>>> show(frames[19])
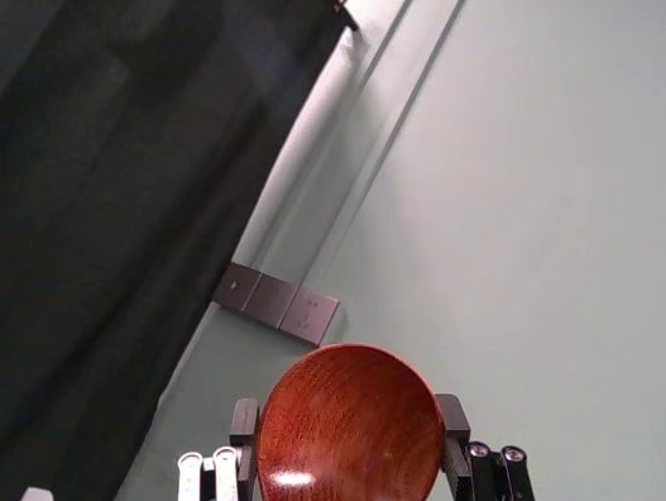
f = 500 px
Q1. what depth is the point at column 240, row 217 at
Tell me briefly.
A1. Roughly 100.8cm from the viewpoint.

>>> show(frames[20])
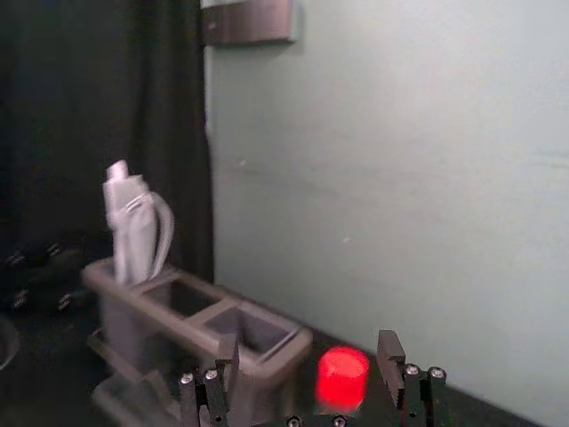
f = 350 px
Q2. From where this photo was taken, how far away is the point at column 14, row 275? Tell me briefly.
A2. Around 40.2cm.

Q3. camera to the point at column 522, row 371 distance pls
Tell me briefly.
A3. It's about 66.8cm away.

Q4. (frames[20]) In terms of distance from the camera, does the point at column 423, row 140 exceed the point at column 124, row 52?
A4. Nope

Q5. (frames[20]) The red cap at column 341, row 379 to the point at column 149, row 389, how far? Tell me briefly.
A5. Looks like 27.8cm.

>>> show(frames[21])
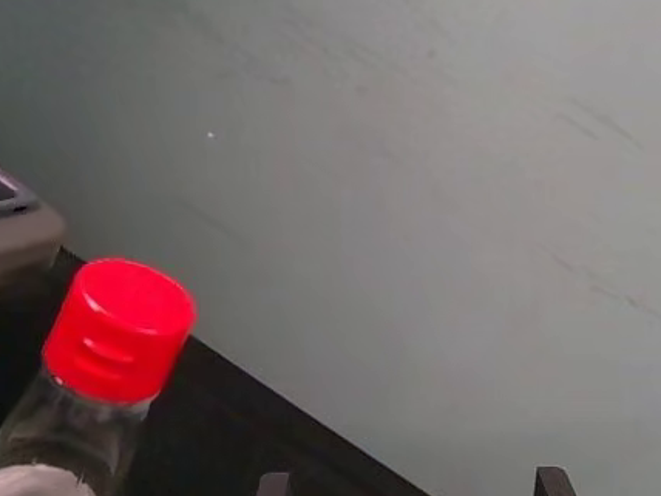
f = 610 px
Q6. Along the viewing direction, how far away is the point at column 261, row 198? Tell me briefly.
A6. 72.7cm, roughly.

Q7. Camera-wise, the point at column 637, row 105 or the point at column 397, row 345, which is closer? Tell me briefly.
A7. It looks like the point at column 637, row 105 is nearer.

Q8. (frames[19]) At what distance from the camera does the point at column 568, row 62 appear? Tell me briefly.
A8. Looks like 91.1cm.

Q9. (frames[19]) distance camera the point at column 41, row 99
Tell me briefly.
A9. Maybe 71.0cm.

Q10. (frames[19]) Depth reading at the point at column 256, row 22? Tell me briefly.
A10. Maybe 95.3cm.

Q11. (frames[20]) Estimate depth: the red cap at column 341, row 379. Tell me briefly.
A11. That's 21.2cm.

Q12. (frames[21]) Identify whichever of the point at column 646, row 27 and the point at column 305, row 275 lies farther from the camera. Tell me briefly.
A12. The point at column 305, row 275 is farther.

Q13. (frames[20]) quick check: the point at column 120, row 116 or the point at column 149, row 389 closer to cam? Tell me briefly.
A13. The point at column 149, row 389 is in front.

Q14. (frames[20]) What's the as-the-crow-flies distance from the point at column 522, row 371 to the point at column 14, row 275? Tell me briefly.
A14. 84.8cm

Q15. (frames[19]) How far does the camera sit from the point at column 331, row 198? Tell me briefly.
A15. Its depth is about 100.2cm.

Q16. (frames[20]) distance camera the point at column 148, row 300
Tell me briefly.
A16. Estimated at 30.6cm.

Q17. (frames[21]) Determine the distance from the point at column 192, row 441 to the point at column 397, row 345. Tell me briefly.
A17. About 39.7cm, straight-line.

